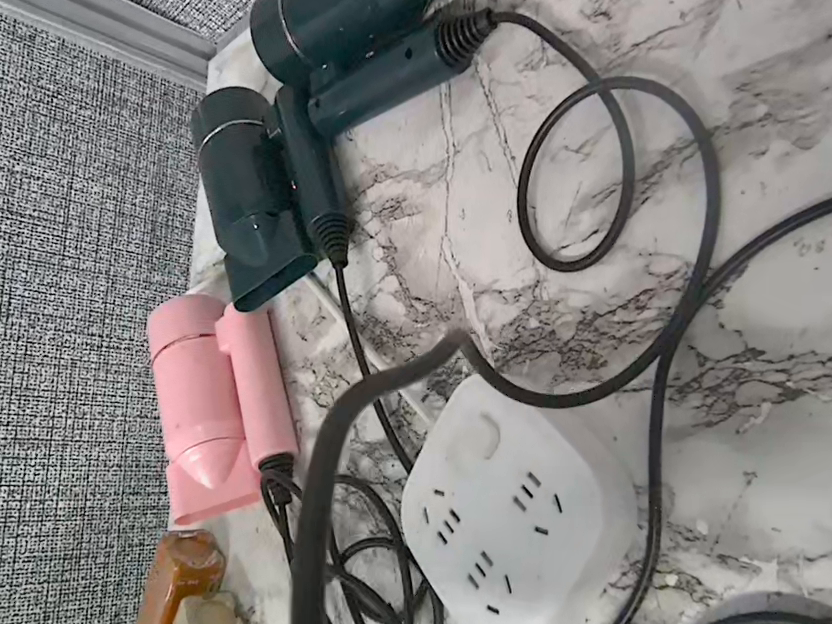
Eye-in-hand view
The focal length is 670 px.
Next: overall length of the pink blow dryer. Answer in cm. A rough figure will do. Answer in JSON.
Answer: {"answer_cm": 16}
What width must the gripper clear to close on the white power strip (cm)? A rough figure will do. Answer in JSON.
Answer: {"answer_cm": 10}
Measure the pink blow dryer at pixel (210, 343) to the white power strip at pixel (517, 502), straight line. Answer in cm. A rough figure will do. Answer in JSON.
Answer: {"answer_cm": 30}
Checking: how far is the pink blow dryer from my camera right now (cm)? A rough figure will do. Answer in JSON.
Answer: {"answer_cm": 51}
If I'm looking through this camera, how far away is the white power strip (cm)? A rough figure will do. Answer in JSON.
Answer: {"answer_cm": 29}
